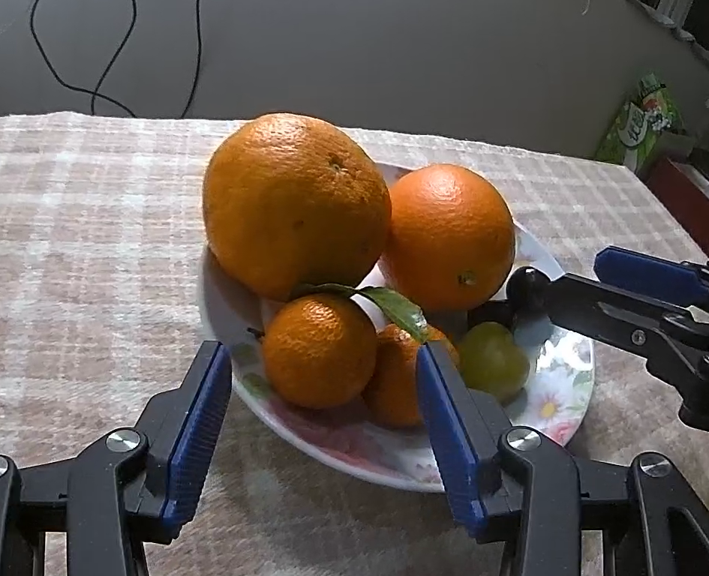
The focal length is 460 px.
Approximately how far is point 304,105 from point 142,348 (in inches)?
20.28

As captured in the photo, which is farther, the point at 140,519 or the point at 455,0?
the point at 455,0

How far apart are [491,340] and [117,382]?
147 millimetres

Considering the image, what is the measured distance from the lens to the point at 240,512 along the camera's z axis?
140mm

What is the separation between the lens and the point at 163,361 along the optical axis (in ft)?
0.560

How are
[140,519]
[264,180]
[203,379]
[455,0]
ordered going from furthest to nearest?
1. [455,0]
2. [264,180]
3. [203,379]
4. [140,519]

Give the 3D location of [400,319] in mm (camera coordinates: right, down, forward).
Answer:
(15, 10, 148)

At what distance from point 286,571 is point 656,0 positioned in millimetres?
2292

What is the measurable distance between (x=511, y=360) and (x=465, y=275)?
3.9 cm

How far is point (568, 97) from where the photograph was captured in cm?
73.0

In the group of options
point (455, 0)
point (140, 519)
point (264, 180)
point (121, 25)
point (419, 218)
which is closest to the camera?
point (140, 519)

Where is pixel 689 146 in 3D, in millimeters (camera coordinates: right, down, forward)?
(749, -281, 785)

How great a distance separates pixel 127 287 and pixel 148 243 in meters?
0.030

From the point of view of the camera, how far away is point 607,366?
23.3 cm

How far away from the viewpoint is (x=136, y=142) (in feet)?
0.843

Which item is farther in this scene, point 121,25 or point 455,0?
point 455,0

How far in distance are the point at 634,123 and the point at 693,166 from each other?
215mm

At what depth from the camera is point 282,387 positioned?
0.456 ft

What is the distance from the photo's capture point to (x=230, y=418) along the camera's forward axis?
0.537 ft

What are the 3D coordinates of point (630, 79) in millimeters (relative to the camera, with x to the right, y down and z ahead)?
(563, -393, 732)

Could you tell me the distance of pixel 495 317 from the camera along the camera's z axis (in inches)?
7.98

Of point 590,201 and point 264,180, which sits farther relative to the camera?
point 590,201

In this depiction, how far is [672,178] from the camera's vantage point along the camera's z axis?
738 millimetres
